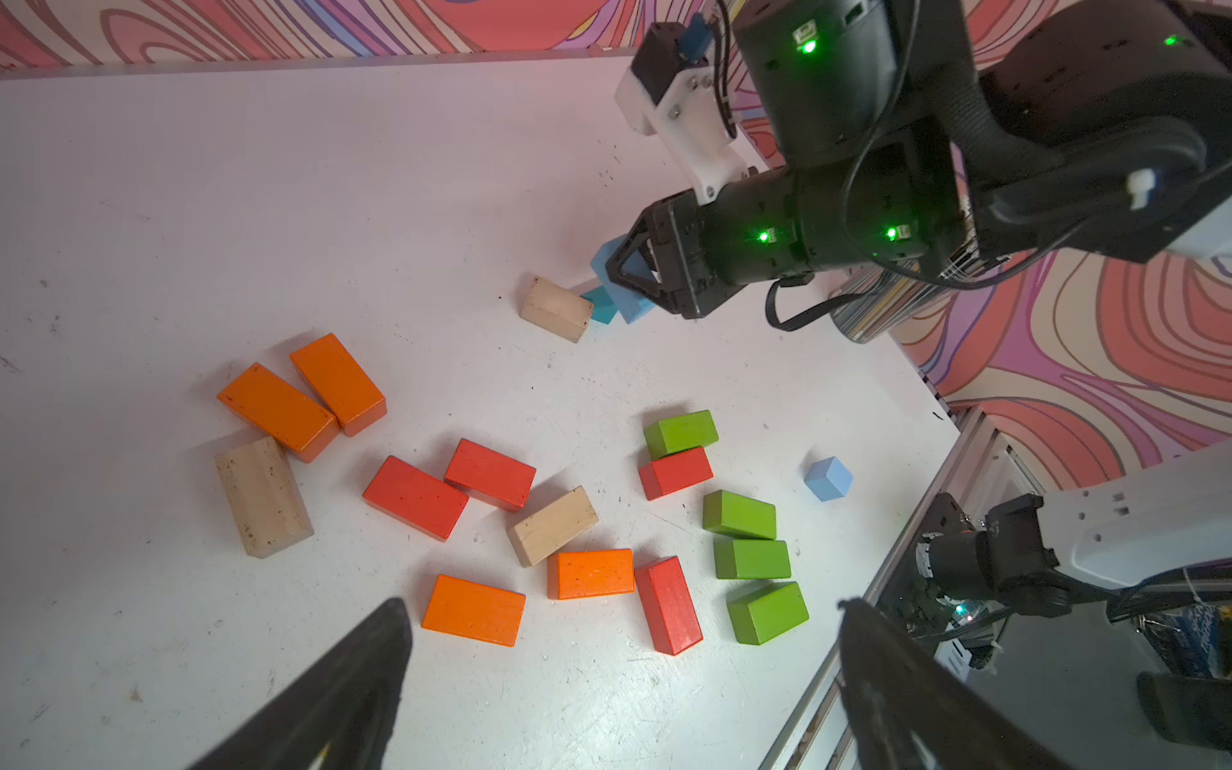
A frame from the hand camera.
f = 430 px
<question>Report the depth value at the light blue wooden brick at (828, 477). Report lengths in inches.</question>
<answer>Around 17.4 inches.</answer>
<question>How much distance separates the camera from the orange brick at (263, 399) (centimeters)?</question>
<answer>Estimated at 27.1 centimeters.</answer>
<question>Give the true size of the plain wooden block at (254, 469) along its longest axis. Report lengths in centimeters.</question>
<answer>Looks like 6.2 centimeters.</answer>
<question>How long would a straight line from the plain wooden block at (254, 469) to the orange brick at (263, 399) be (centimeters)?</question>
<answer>4.2 centimeters or so.</answer>
